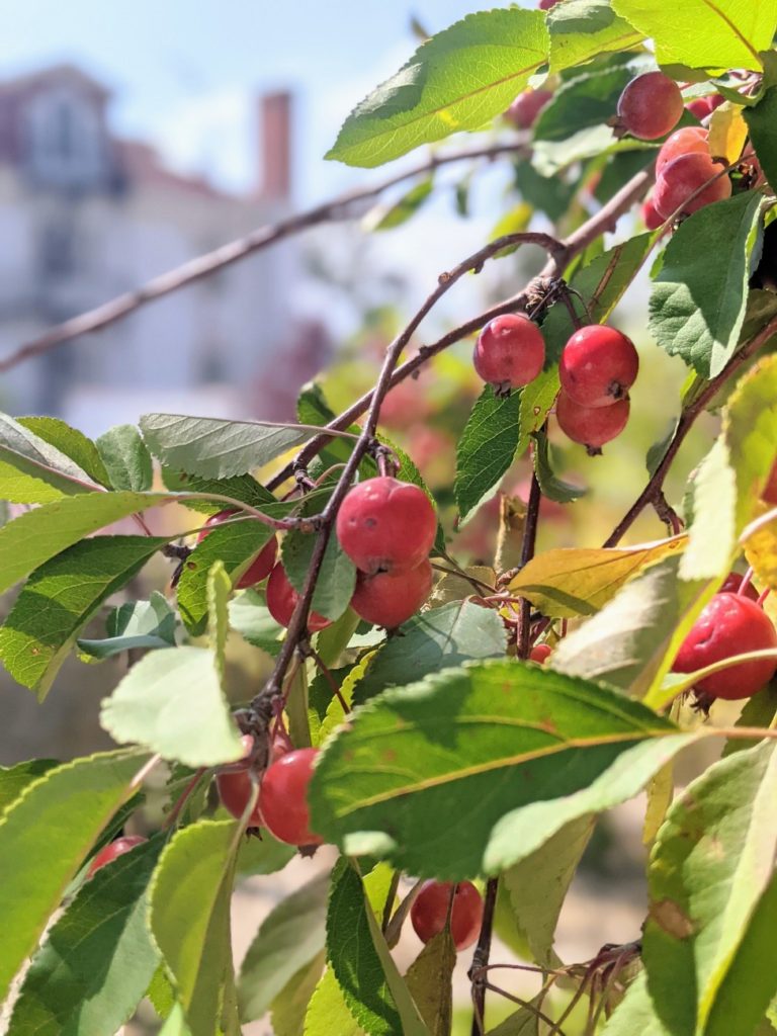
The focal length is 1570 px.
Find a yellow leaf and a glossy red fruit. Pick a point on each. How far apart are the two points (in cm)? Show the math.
Yellow leaf: at (586, 576), depth ≈ 35.6 cm
Glossy red fruit: at (386, 525), depth ≈ 31.8 cm
Difference across the image ≈ 4.7 cm
Depth difference = 35.6 - 31.8 = 3.8 cm
Total distance = sqrt(difference across the image^2 + depth difference^2) = sqrt(4.7^2 + 3.8^2) = 6.0 cm
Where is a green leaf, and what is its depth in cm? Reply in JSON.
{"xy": [480, 768], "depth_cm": 28.8}
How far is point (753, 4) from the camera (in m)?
0.34
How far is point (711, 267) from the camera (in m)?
0.36
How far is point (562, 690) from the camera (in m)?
0.29
